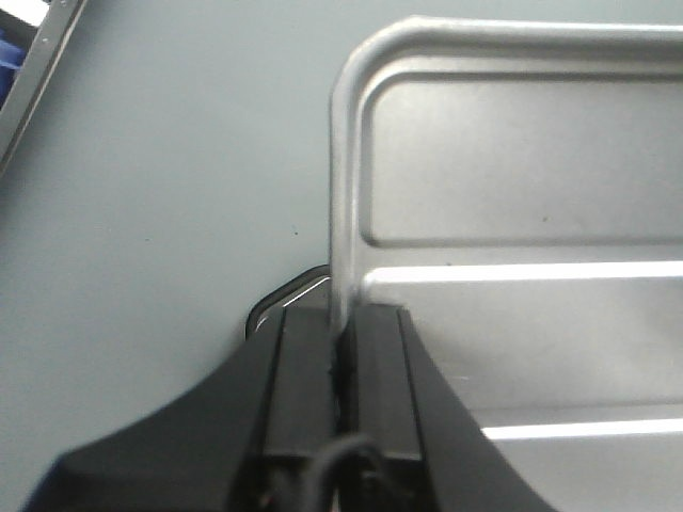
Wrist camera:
how about point (626, 364), is it farther than 300 millimetres from the camera
A: Yes B: No
B: No
distance camera the silver tray near (512, 159)
A: 248 millimetres B: 128 millimetres
B: 128 millimetres
Find the depth of point (323, 321).
A: 112 millimetres B: 239 millimetres C: 52 millimetres D: 511 millimetres
A: 112 millimetres
I'd like the distance from the camera to point (481, 495).
A: 62 millimetres B: 41 millimetres
A: 62 millimetres
